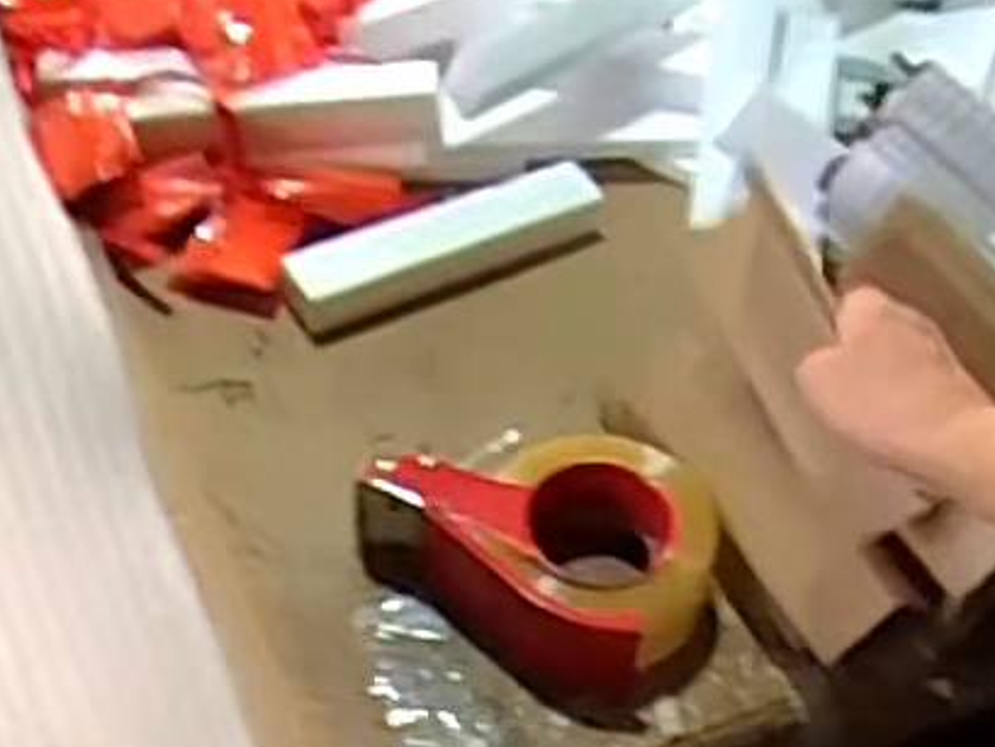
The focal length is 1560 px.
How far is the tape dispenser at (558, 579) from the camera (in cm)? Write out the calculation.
Edges: (357, 547), (719, 547)
Actual span ≈ 18.4 cm
Apparent span = 719 - 357 = 362 px
Distance = focal length × actual span / apparent span = 1560 × 18.4 / 362 = 79.3 cm
